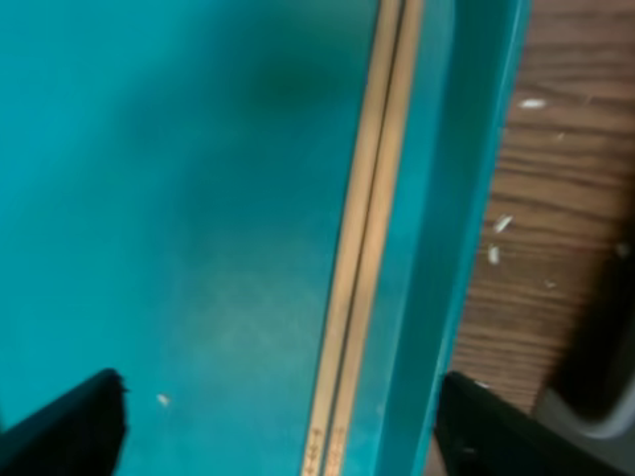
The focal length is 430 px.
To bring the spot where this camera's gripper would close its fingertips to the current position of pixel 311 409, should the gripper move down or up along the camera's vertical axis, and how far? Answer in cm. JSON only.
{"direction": "down", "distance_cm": 3.6}

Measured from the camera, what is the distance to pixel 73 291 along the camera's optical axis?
0.519ft

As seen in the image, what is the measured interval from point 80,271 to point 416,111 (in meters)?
0.133

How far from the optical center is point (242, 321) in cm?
16.3

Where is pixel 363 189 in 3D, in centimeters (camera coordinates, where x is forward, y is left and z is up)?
(14.5, -1.5, 1.6)

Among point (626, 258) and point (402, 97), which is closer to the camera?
point (402, 97)

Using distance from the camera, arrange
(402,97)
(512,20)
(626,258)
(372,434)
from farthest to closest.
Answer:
(372,434) → (626,258) → (402,97) → (512,20)

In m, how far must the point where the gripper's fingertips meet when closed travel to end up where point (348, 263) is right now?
0.068

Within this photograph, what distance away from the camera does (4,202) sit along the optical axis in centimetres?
14.6

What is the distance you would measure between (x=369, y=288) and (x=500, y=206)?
0.052m

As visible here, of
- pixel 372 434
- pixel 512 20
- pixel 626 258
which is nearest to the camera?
pixel 512 20

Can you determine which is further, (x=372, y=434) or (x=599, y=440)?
(x=372, y=434)

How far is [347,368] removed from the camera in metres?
0.170

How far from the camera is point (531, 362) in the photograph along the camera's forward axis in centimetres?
17.1

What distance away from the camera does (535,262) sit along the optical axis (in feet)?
0.513

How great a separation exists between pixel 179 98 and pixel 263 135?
0.030 m

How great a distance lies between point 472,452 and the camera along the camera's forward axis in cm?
8.1

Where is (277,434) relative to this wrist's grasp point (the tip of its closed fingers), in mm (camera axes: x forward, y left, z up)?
(88, 9, -50)

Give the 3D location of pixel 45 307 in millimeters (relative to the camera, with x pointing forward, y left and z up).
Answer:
(161, 108, -28)

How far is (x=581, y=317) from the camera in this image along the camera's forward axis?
0.164m

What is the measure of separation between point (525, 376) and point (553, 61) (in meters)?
0.114

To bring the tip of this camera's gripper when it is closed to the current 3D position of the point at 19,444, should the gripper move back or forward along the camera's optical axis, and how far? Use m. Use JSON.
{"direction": "back", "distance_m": 0.037}

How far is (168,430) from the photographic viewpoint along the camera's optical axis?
0.599ft

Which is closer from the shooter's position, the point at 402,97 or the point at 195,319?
the point at 402,97

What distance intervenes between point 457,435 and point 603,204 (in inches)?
4.06

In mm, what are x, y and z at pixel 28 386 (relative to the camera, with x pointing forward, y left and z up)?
(174, 125, -65)

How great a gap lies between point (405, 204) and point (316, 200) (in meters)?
0.030
